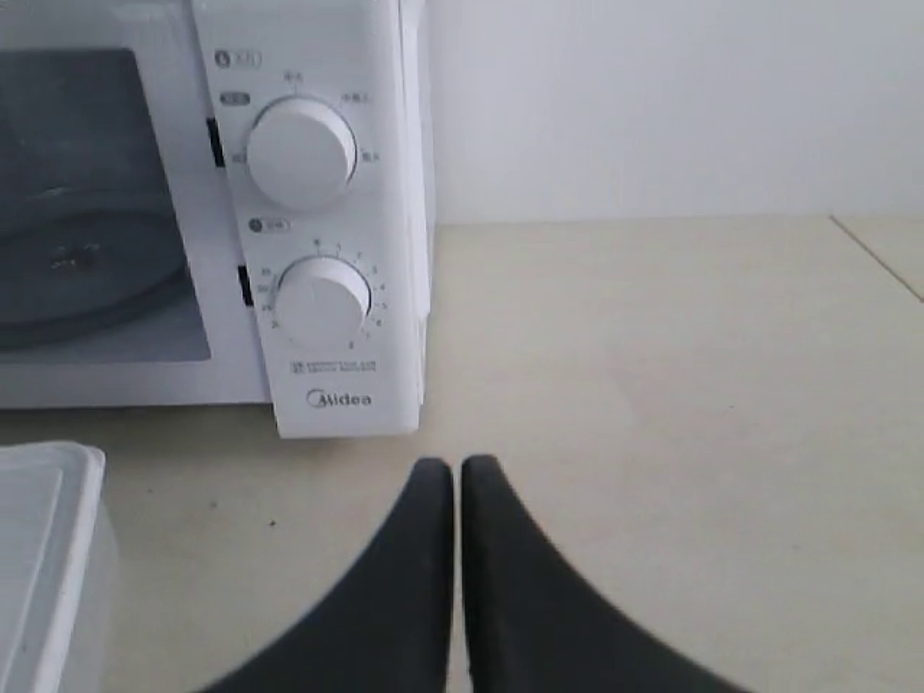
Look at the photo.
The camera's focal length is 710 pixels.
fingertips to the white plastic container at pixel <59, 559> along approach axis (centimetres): 14.3
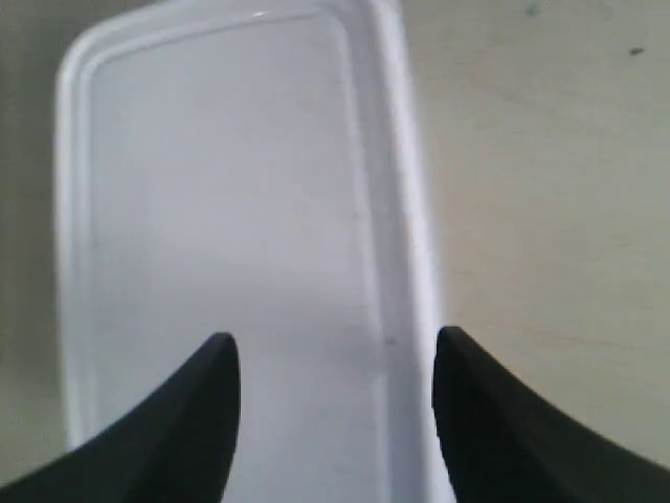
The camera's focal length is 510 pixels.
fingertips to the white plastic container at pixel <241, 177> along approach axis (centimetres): 13.6
